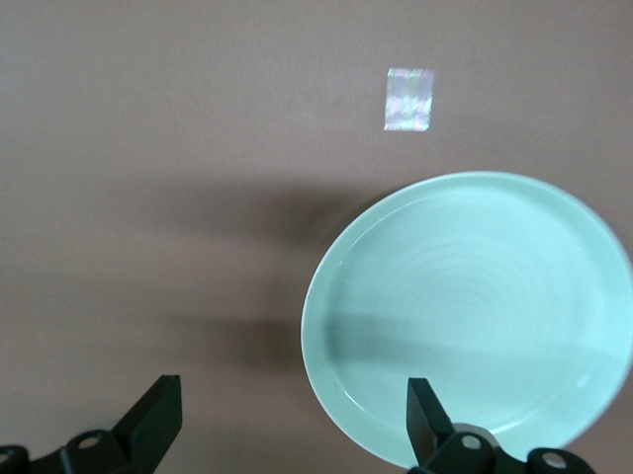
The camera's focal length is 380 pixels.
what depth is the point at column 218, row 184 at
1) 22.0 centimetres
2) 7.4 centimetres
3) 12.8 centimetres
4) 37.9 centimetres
1
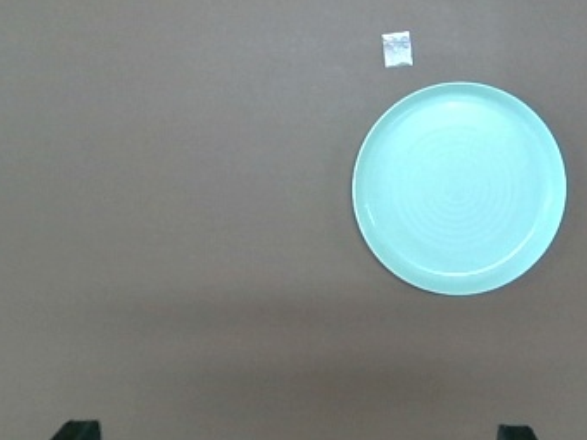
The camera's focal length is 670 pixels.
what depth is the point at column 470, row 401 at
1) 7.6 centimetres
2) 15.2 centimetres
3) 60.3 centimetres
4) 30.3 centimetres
3
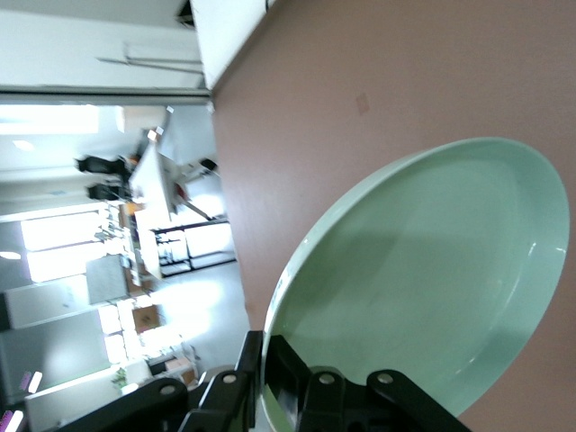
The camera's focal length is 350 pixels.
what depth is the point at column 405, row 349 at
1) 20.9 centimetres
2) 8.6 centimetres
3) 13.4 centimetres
1
